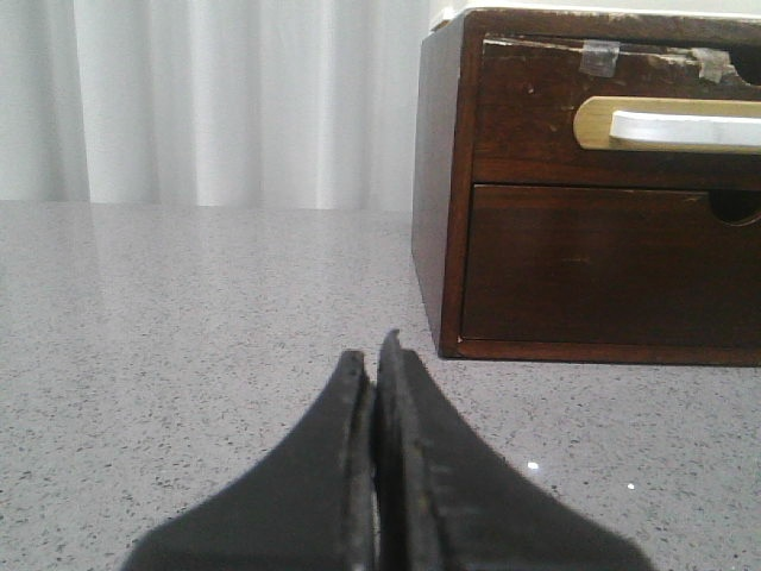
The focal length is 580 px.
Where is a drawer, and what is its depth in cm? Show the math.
Pixel: (574, 264)
Edge pixels: (610, 344), (615, 189)
Apparent size = √((615 - 610)² + (344 - 189)²) = 155 px
Actual size ≈ 10.0 cm
Distance from the camera = focal length · actual size / apparent size = 580 · 10.0 / 155 = 37.4 cm
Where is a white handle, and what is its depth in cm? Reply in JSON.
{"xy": [643, 127], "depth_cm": 30.7}
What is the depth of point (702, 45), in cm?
32.3
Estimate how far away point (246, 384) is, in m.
0.34
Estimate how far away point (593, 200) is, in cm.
34.6
